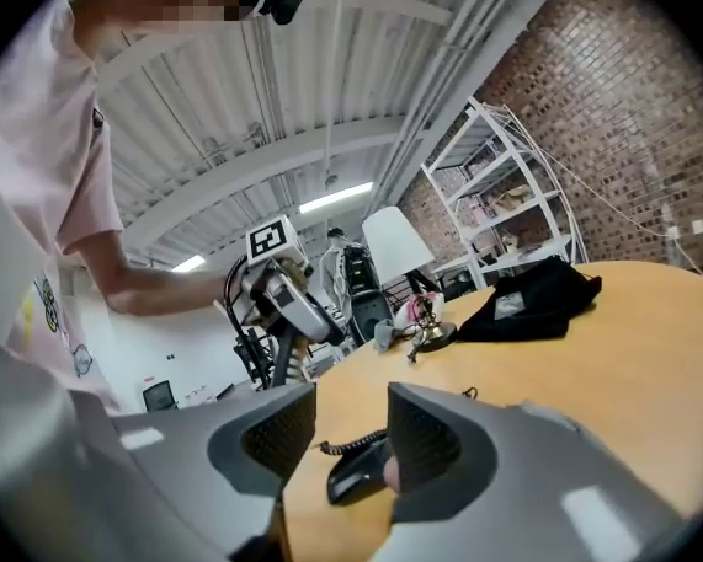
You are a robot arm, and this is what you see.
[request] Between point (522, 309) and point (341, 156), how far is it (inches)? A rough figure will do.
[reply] 130 in
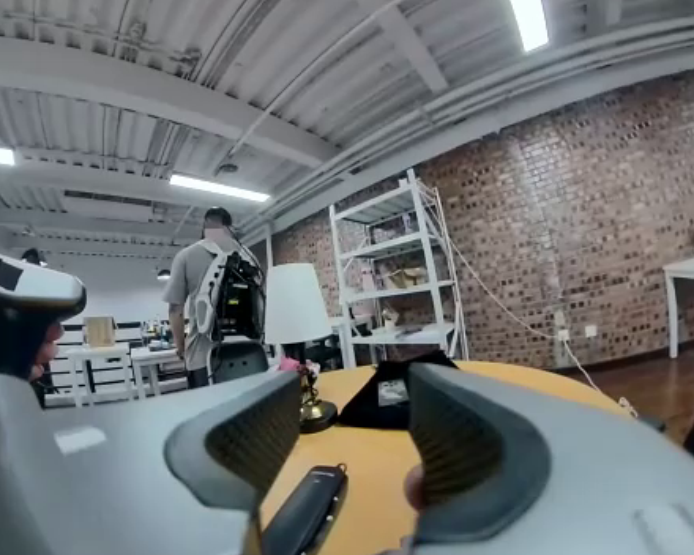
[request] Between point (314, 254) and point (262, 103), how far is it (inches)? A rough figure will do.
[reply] 95 in
